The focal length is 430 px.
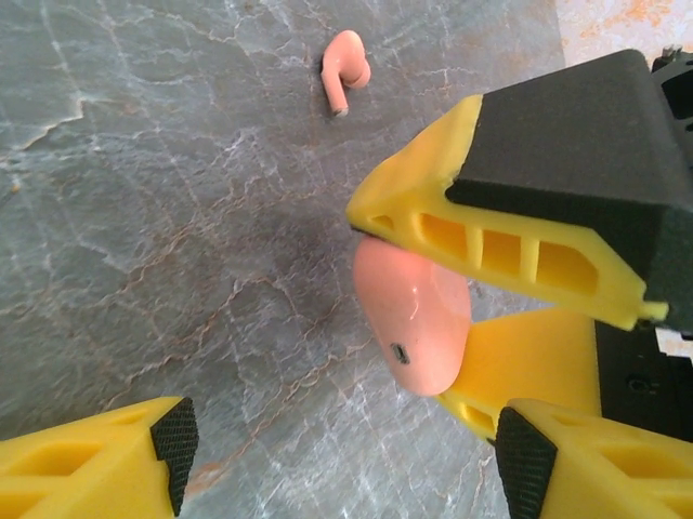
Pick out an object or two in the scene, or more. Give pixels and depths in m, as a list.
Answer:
- salmon case (417, 324): 0.103 m

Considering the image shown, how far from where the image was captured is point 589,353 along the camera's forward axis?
12.5cm

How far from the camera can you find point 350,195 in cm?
16.9

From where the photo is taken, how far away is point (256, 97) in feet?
0.46

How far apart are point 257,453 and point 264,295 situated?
45 mm

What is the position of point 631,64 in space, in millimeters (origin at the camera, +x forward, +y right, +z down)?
(86, 59, -40)

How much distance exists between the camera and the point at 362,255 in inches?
4.05

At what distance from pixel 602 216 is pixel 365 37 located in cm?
16.6

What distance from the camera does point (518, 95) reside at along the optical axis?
0.304 ft

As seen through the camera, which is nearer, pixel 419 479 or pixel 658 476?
pixel 658 476

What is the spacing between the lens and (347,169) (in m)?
0.17

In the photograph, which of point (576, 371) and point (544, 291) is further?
point (576, 371)

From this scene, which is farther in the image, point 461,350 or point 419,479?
point 419,479

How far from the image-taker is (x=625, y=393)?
113 millimetres

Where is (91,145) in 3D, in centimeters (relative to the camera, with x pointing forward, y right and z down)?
(9.9, -5.8, -2.7)

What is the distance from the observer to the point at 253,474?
0.387 ft

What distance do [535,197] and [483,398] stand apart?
0.08m

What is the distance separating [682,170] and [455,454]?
173 millimetres
